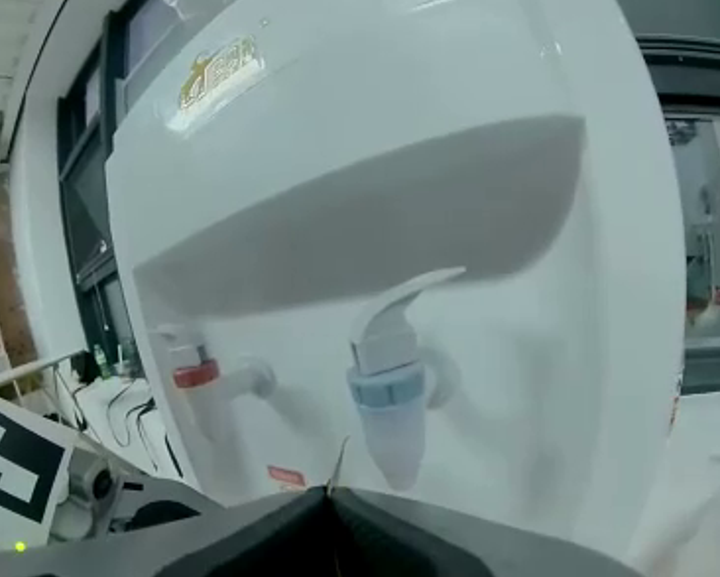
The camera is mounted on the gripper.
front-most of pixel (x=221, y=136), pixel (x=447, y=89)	Pixel (x=447, y=89)
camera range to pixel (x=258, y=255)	151 mm
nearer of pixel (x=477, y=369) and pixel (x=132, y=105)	Pixel (x=477, y=369)
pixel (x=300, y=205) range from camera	127 mm
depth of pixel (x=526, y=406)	109 mm
